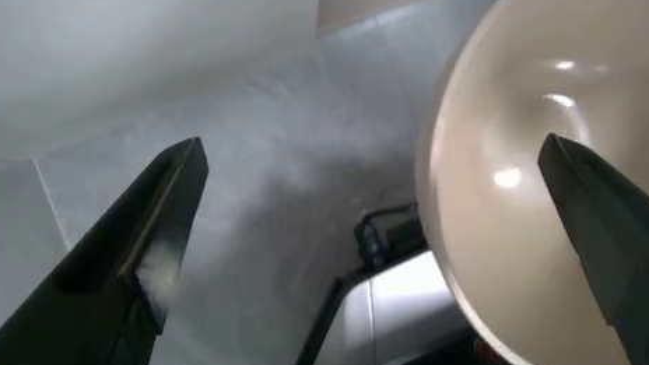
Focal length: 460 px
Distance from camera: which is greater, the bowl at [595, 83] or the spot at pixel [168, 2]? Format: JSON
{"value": "spot at pixel [168, 2]"}
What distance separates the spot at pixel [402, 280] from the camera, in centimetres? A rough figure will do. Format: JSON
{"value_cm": 47}
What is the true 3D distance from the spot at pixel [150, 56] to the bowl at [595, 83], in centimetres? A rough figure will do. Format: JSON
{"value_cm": 37}
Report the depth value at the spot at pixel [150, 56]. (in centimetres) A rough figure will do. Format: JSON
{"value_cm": 41}
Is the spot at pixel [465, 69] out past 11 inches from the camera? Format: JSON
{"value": false}
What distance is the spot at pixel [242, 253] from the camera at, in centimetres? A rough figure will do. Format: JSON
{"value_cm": 68}
